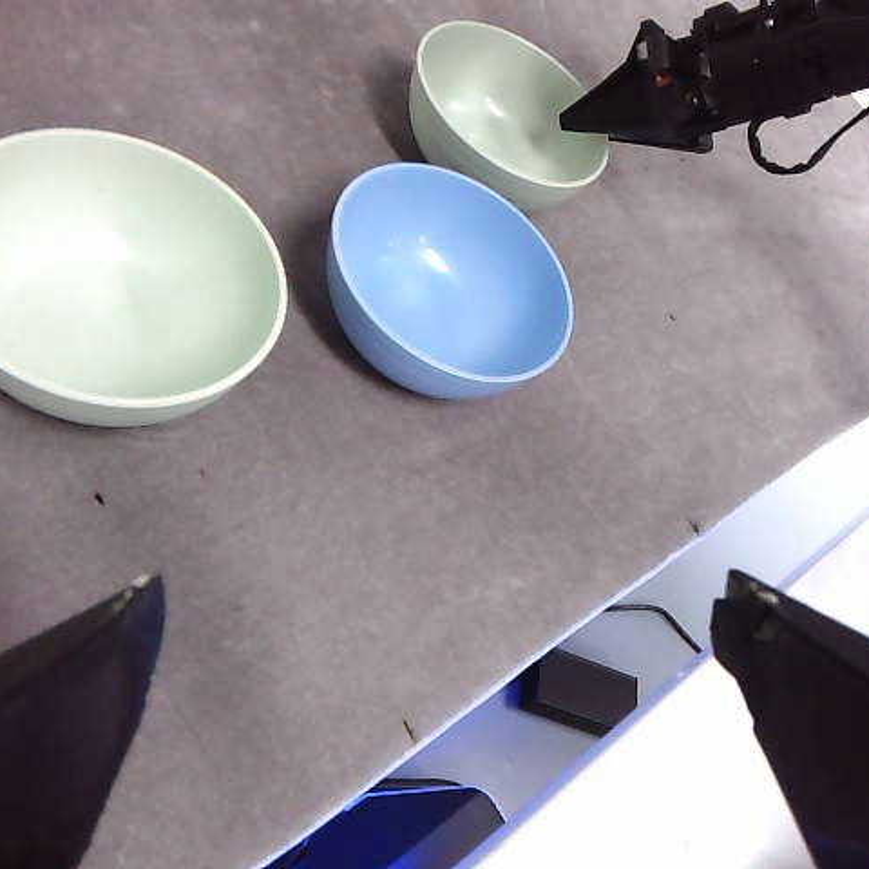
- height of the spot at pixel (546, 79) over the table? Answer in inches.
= 1.5
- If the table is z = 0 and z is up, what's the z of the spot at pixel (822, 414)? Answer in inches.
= 0.0
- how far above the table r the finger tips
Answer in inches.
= 8.6
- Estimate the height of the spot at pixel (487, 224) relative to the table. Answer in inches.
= 1.5
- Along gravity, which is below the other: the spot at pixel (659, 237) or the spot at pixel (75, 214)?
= spot at pixel (659, 237)
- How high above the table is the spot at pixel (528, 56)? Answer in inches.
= 1.7
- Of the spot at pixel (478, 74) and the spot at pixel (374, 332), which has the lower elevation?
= spot at pixel (478, 74)
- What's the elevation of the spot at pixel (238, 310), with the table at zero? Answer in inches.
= 1.2
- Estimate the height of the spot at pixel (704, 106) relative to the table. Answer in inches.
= 4.5
